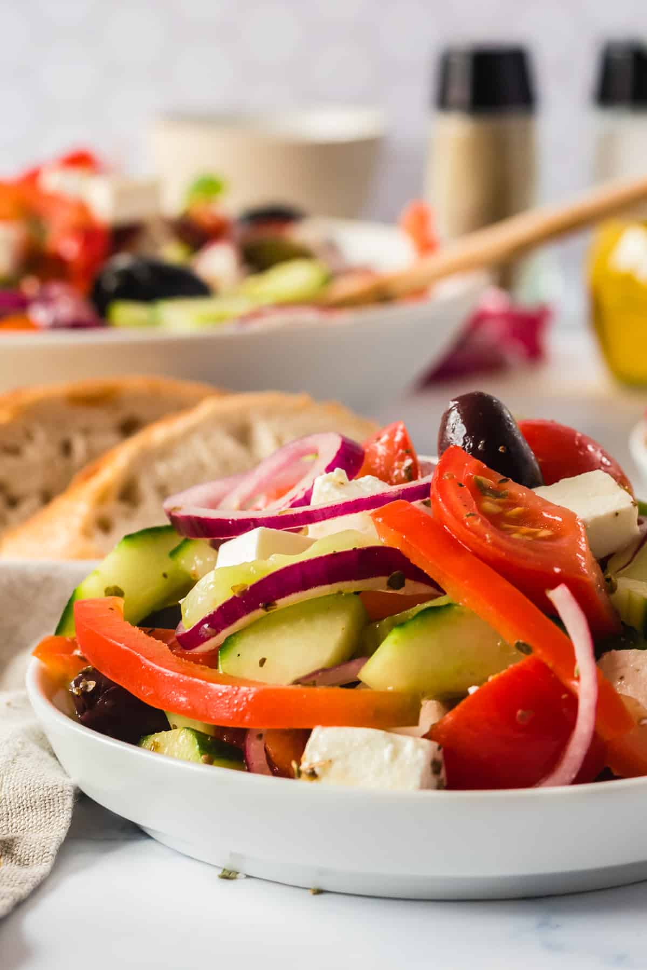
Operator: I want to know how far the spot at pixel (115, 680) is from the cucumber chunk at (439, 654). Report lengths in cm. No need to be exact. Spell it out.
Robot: seven centimetres
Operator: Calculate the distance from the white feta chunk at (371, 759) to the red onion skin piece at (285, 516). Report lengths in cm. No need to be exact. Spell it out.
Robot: seven centimetres
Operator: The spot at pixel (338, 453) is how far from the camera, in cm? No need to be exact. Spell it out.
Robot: forty-five centimetres
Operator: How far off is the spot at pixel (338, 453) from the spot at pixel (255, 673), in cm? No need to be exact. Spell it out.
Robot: seven centimetres
